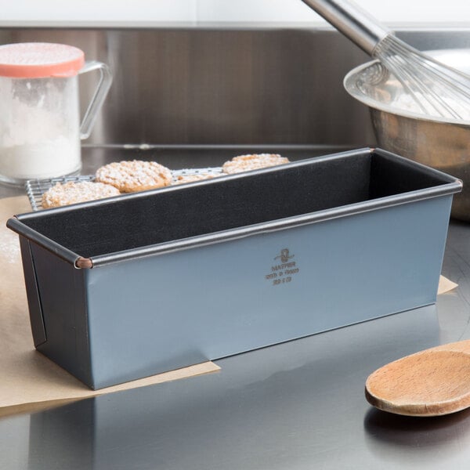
### I need to know which is nearer the camera, the gray steel loaf pan at 233,262 or the cookie at 76,193.
The gray steel loaf pan is in front.

### What's the depth to the stainless steel mixing bowl at 416,124? Roughly is fine.
About 116 centimetres from the camera.

### The cookie at 76,193 — how long is it? Roughly is fine.
I make the cookie at 76,193 about 7 centimetres.

